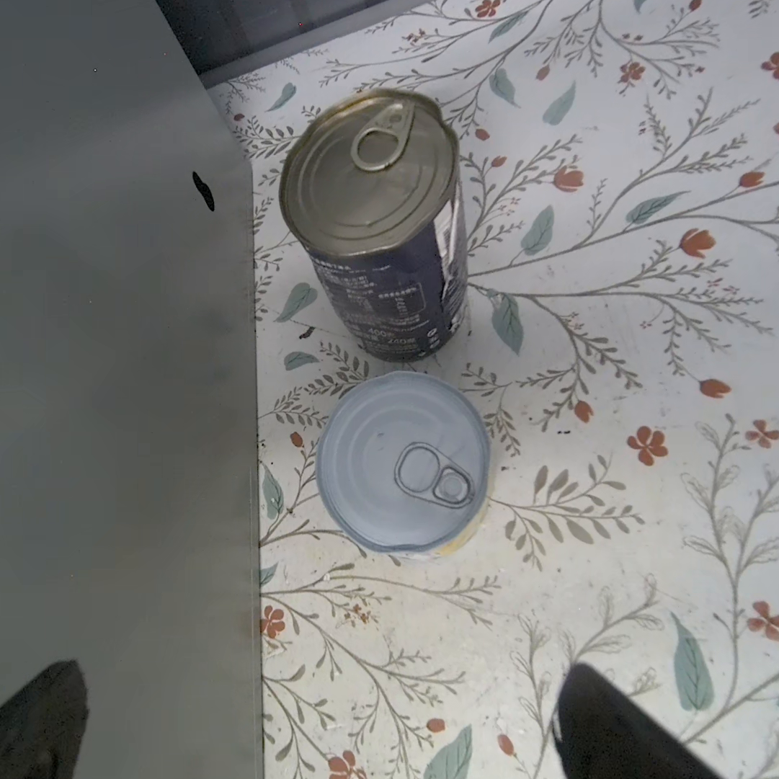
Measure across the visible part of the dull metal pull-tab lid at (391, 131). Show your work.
Physical size ≈ 3.0 cm
Edge pixels: (357, 166), (413, 110)
Size in pixels = √((413 - 357)² + (166 - 110)²) = 79 px
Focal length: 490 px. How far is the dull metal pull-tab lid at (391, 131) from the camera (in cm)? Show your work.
Distance from the camera = focal length · physical size / size in pixels = 490 · 3.0 / 79 = 18.6 cm
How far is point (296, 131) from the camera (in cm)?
35.9
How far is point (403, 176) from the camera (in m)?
0.191
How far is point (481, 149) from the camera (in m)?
0.305
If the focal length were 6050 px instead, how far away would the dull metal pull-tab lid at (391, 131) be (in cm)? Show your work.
Distance from the camera = focal length · physical size / size in pixels = 6050 · 3.0 / 79 = 229.7 cm
